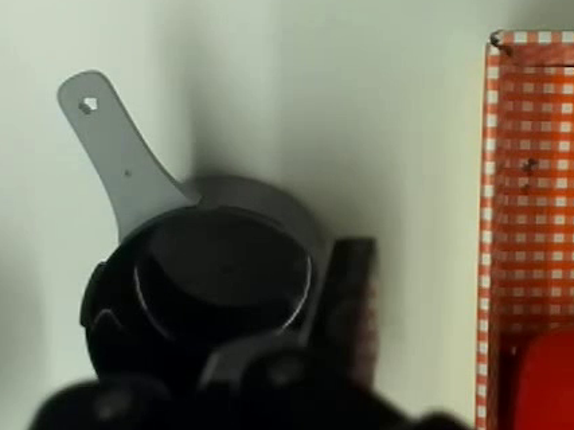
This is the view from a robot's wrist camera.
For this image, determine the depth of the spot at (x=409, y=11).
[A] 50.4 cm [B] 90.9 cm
[A] 50.4 cm
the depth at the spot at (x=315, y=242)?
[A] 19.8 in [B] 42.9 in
[A] 19.8 in
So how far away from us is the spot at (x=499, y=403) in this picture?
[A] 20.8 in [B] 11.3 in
[A] 20.8 in
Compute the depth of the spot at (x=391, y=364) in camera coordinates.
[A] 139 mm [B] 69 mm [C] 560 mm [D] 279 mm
[C] 560 mm
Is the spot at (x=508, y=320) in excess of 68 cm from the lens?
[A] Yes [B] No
[B] No
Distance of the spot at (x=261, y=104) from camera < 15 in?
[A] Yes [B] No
[B] No
